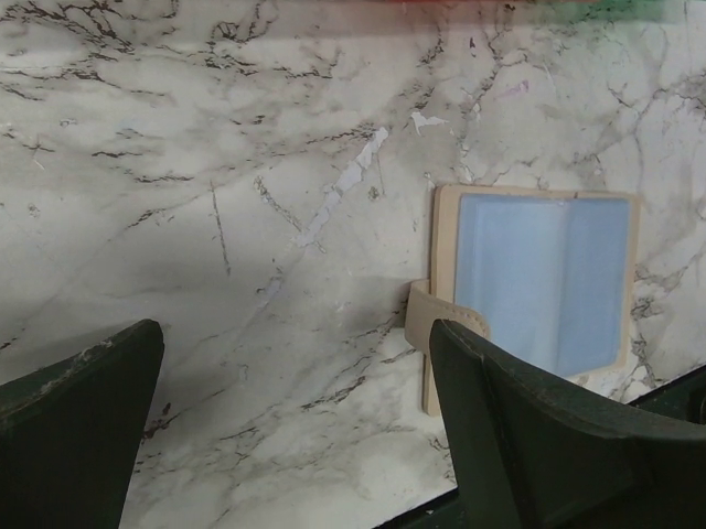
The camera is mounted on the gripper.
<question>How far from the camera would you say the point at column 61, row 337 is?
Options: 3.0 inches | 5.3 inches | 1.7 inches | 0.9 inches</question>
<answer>5.3 inches</answer>
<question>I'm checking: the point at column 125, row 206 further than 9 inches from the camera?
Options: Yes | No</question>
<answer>No</answer>
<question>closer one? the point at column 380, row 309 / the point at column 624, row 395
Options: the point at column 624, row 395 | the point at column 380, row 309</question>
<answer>the point at column 380, row 309</answer>
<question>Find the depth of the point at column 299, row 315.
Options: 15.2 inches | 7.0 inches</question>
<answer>7.0 inches</answer>
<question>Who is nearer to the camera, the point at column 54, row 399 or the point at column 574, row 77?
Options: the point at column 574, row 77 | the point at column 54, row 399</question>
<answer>the point at column 54, row 399</answer>
